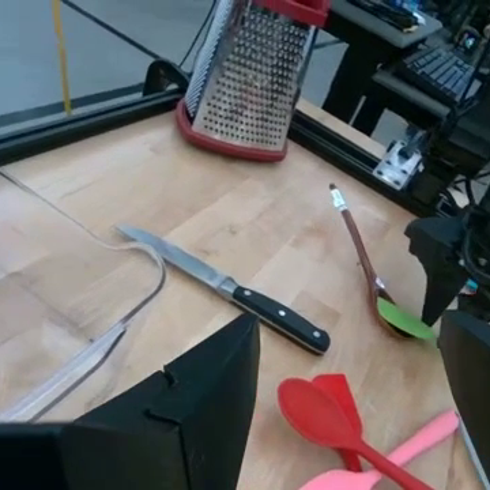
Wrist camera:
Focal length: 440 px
Prompt: Splitting the photo down the middle, which half would be wrong to throw away if the red spatula at x=331, y=380 is needed, left or right?
Response: right

Prompt: In the camera's image, would moving the black-handled serrated knife at x=279, y=317 straight to the right head it toward the pink spatula at x=413, y=447?
Response: yes

Prompt: Tap the black-handled serrated knife at x=279, y=317 on its right side, camera view. Does the black-handled serrated knife at x=279, y=317 end up closer or farther, relative to the pink spatula at x=413, y=447?
Response: farther

